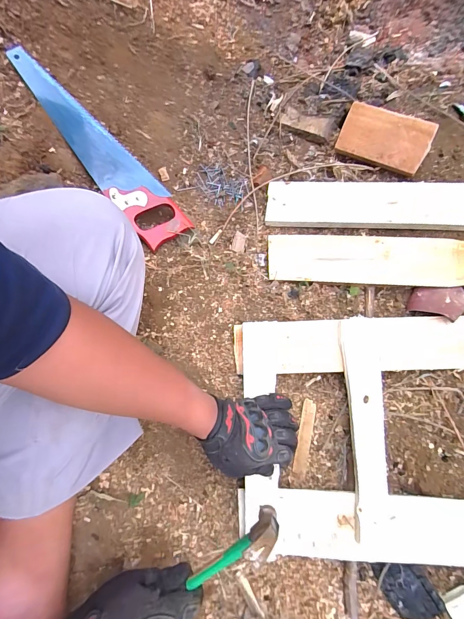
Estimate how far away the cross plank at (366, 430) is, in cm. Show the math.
Endpoints: (353, 318), (371, 543)
Real span: about 35.4 cm
Span in pixels = sqrt((371 - 353)^2 + (543 - 318)^2) = 226 px
Focal length: about 320 px
Distance from the camera = focal length * real span / span in pixels = 320 * 35.4 / 226 = 50.1 cm
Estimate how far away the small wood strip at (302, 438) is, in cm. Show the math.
Endpoints: (311, 399), (298, 476)
Real span: about 13.1 cm
Span in pixels = sqrt((311 - 298)^2 + (476 - 399)^2) = 78 px
Distance from the camera = focal length * real span / span in pixels = 320 * 13.1 / 78 = 53.7 cm
